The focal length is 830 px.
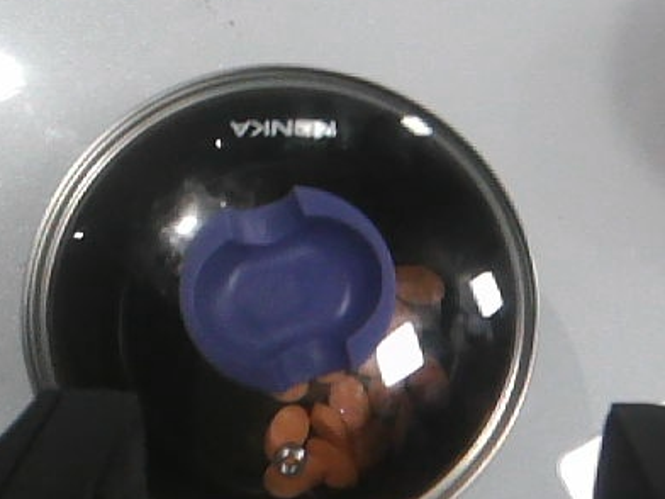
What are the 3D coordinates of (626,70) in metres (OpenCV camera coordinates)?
(0.140, -0.085, 0.394)

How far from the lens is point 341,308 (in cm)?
23.9

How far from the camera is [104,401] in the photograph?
103 millimetres

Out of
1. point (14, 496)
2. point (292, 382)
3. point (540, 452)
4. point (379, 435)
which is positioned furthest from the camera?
point (540, 452)

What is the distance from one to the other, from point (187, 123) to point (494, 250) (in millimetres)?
115

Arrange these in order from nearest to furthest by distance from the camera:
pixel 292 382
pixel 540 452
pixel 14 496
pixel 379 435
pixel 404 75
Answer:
pixel 14 496, pixel 292 382, pixel 379 435, pixel 540 452, pixel 404 75

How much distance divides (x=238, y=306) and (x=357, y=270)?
0.035 metres

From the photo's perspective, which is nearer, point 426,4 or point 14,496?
point 14,496

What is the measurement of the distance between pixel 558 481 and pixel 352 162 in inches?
6.95

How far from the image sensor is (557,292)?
37.5 cm

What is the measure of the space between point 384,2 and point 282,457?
0.219 metres

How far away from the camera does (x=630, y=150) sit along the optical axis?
1.272 feet

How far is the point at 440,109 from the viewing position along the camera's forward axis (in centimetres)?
38.8

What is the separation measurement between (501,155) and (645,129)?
70 mm

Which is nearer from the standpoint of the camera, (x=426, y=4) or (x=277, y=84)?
(x=277, y=84)

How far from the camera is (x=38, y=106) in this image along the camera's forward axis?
0.382m

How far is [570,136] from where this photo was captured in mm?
388

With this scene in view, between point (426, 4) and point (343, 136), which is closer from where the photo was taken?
point (343, 136)

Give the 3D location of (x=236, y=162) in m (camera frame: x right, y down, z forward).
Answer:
(-0.033, -0.030, 0.290)

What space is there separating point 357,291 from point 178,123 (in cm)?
9.8

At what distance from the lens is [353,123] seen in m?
0.290

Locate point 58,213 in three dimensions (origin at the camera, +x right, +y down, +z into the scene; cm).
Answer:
(-9.1, -1.2, 28.3)

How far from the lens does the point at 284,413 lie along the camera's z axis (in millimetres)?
300
